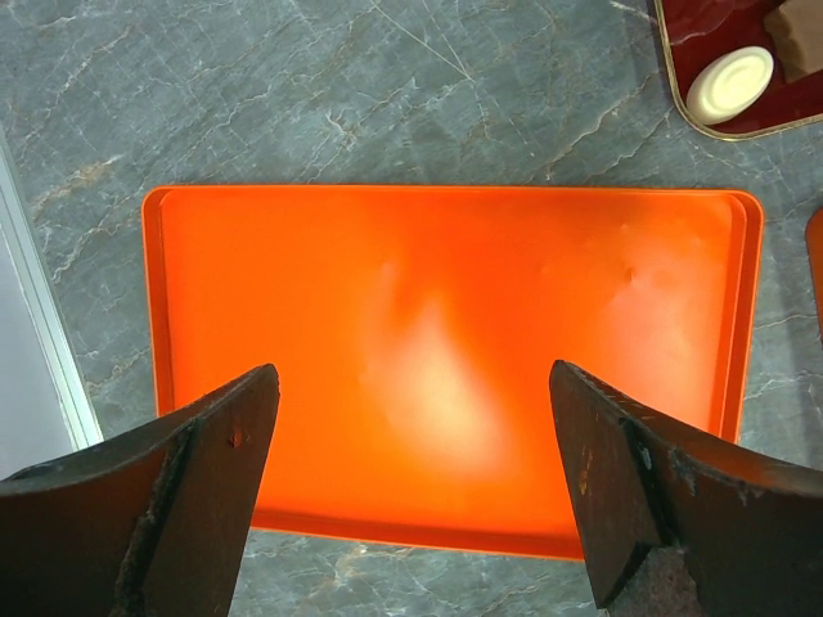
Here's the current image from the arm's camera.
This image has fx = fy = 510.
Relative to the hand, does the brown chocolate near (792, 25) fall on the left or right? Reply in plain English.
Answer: In the photo, the brown chocolate near (792, 25) is found to the right of the gripper.
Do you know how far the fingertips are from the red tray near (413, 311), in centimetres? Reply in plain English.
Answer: Straight-line range from the fingertips to the red tray near (413, 311): 13.2 centimetres.
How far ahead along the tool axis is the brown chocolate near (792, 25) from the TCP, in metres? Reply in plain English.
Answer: Only counting the approach direction, the brown chocolate near (792, 25) is forward of the fingertip plane by 0.153 metres.
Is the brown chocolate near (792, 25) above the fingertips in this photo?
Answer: Yes.
